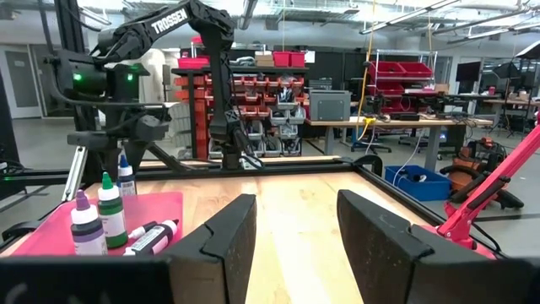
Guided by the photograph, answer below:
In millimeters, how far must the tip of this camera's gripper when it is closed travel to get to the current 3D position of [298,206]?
478

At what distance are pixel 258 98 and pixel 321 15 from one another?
293.2 centimetres

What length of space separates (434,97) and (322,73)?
57.56 inches

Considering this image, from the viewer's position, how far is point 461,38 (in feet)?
15.150

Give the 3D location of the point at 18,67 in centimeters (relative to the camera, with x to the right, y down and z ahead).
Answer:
(-381.6, -131.2, 409.3)

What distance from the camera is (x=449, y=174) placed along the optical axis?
7.760ft

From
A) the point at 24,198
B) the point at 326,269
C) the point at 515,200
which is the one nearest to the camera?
the point at 326,269

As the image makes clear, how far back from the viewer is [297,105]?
226.7 centimetres

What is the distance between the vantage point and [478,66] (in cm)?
366.5

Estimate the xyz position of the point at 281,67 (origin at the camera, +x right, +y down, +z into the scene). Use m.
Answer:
(0.087, -0.706, 2.243)

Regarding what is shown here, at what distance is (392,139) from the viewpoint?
4181 millimetres

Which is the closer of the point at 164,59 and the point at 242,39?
the point at 164,59

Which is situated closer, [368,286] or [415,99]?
[368,286]

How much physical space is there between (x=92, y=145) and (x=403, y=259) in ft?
1.679

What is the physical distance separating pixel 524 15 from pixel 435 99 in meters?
3.312

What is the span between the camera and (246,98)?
7.775ft

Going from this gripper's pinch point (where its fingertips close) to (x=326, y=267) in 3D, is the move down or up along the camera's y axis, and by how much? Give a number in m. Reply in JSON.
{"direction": "down", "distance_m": 0.143}

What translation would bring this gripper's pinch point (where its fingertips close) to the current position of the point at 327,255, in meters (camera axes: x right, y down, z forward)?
(0.076, 0.136, 0.304)

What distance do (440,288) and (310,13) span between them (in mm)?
5024

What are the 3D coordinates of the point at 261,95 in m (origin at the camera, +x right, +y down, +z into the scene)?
(-0.084, -0.508, 2.358)

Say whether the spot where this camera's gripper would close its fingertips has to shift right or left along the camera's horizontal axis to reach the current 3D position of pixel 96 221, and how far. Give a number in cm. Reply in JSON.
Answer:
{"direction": "left", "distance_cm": 24.1}

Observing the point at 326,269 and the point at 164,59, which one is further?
the point at 164,59

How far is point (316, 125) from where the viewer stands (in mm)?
2243

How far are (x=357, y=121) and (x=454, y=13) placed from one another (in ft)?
12.108

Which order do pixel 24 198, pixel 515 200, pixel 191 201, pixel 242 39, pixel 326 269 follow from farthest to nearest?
pixel 242 39 → pixel 24 198 → pixel 515 200 → pixel 191 201 → pixel 326 269

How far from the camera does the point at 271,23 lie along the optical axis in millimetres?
4528

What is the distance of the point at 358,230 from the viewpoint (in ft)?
0.281
